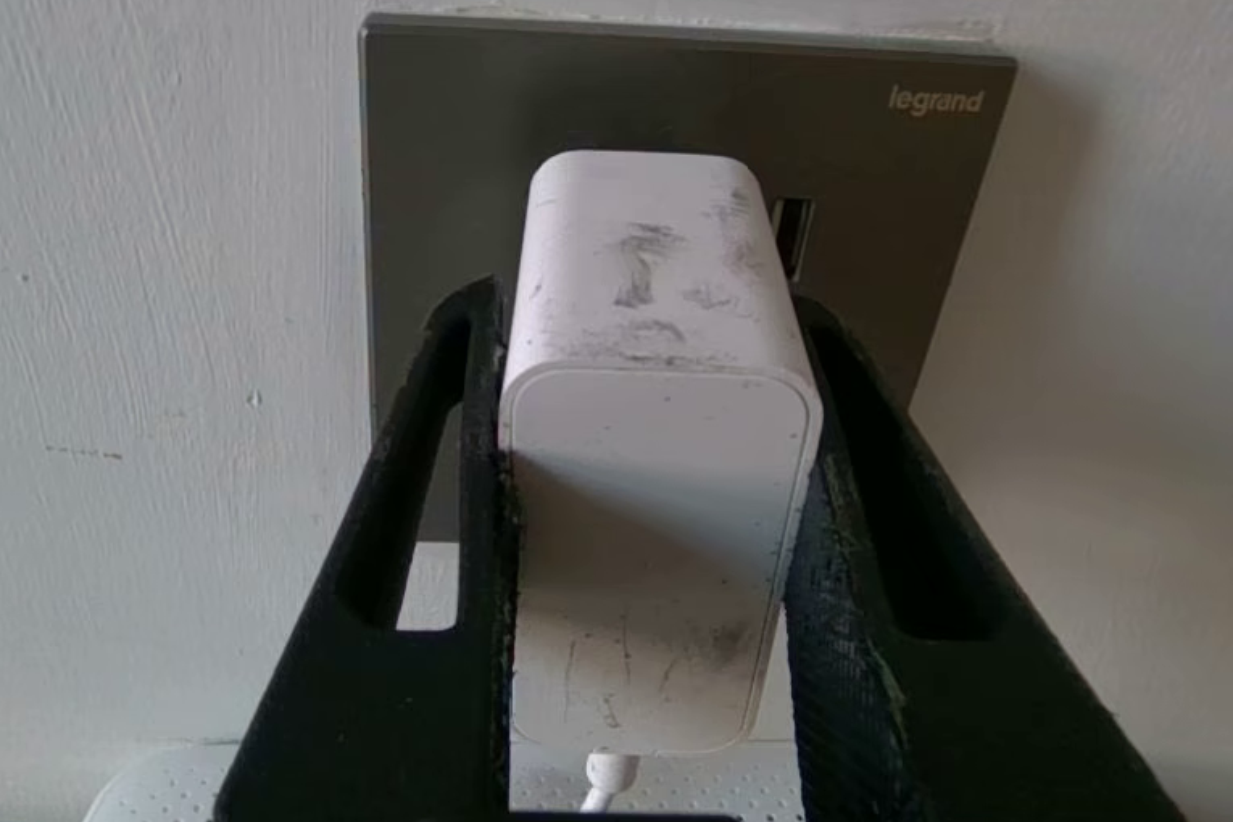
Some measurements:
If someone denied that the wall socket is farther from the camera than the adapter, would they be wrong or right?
Wrong
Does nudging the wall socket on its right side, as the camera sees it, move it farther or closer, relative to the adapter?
Closer
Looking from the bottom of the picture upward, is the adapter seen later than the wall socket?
No
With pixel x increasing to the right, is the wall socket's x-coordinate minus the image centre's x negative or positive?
Positive
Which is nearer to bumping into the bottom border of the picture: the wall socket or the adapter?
The adapter
